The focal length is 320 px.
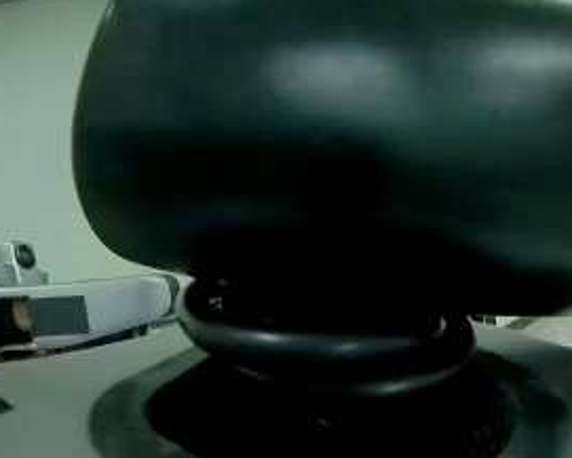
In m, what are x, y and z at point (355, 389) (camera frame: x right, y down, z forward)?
(0.013, 0.032, 0.061)

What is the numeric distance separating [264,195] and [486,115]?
35 millimetres

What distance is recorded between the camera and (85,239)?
5.154 feet

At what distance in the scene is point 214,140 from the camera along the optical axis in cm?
4.6

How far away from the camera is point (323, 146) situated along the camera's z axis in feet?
0.144

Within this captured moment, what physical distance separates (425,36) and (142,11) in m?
0.047

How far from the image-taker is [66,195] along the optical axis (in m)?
1.548

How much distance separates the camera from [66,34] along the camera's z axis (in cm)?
150.7

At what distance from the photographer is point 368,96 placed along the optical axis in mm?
41

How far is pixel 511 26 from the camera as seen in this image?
3.5 cm

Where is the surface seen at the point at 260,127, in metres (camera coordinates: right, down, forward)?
(-0.004, -0.014, 0.044)

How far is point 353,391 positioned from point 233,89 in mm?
59

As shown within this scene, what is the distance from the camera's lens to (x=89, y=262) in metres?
1.577

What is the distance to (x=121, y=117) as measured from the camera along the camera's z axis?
4.8cm

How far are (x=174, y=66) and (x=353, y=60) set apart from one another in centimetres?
2.8

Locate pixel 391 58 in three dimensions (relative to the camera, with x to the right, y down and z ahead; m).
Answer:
(0.015, -0.024, 0.039)
